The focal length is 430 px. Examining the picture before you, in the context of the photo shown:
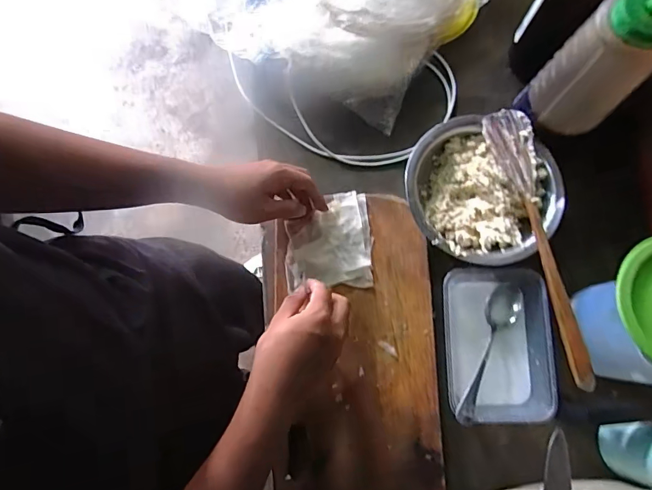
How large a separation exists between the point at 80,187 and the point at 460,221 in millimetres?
430

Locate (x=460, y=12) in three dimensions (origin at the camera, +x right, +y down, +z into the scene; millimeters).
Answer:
(188, -325, 599)

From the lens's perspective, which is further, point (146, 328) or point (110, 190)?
point (110, 190)

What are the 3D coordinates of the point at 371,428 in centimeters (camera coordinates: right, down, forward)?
(5.2, 21.2, 49.4)

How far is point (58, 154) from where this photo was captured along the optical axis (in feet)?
1.343

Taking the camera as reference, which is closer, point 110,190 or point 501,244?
point 110,190

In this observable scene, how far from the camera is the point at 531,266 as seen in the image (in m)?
0.495

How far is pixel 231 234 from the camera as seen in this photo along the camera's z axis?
137.7cm

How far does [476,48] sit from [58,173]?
555mm

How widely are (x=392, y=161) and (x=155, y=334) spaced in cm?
37.1

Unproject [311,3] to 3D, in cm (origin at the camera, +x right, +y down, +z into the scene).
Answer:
(-1.9, -31.8, 56.2)

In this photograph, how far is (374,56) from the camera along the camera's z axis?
57.9 centimetres

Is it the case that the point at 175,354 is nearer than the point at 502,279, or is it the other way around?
the point at 175,354

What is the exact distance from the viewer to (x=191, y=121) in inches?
62.12

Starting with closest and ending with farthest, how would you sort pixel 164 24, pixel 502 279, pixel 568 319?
pixel 568 319, pixel 502 279, pixel 164 24

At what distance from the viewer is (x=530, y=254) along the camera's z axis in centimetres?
49.7

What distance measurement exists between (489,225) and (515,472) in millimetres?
286

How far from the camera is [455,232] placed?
53.0 cm

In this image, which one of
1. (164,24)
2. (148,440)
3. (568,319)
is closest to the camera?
(148,440)

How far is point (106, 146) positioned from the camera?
1.388 ft

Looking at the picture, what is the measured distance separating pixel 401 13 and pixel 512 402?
52.0 centimetres

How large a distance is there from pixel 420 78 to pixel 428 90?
20mm

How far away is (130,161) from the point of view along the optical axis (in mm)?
434
